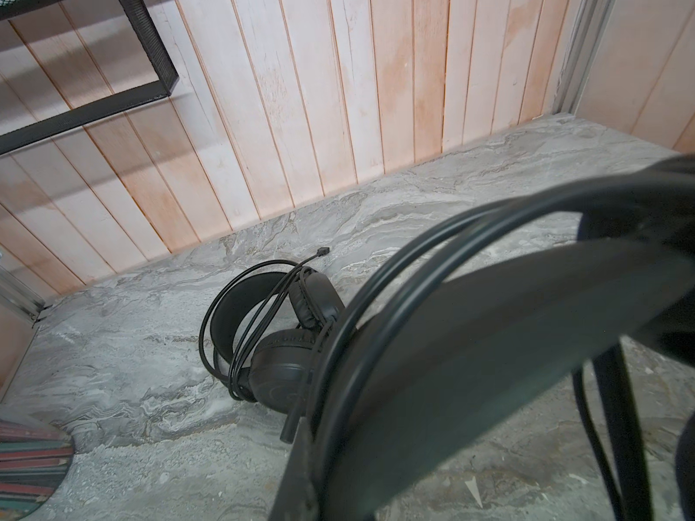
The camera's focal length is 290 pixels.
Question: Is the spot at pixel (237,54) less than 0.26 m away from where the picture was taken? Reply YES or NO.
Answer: NO

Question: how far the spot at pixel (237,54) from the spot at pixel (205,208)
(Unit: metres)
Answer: 0.260 m

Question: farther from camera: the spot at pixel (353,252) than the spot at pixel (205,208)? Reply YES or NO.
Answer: NO

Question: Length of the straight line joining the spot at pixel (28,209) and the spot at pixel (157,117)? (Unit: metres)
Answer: 0.276 m

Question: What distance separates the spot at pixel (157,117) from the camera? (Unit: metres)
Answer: 0.459 m

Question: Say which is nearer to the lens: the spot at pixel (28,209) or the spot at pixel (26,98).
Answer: the spot at pixel (26,98)

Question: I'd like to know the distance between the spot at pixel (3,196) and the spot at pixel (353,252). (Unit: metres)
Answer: 0.588 m

